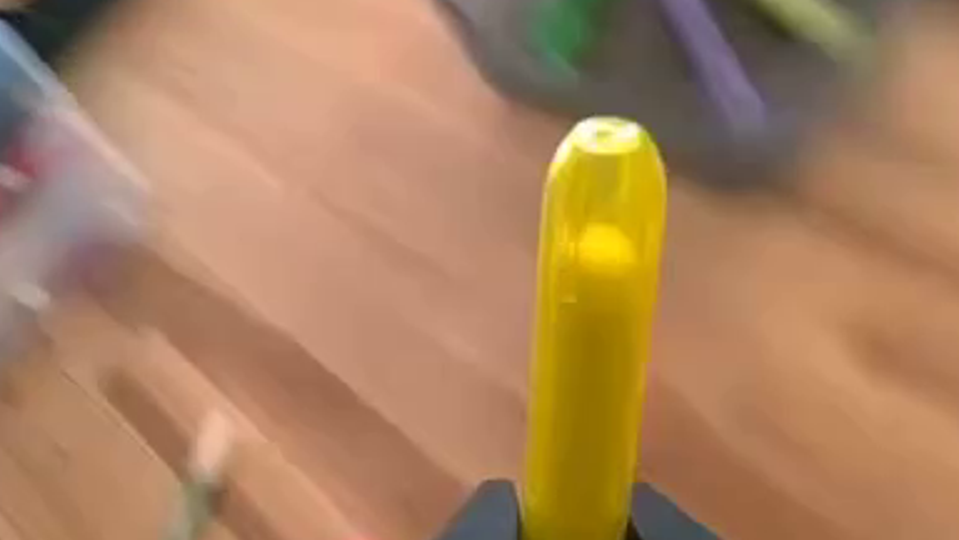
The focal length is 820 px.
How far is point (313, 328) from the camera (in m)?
0.403
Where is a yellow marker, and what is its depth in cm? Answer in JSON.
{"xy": [603, 236], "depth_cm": 7.7}
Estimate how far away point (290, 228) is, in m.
0.431
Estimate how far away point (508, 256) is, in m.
0.385
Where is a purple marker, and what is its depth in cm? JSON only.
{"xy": [722, 81], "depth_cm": 36.3}
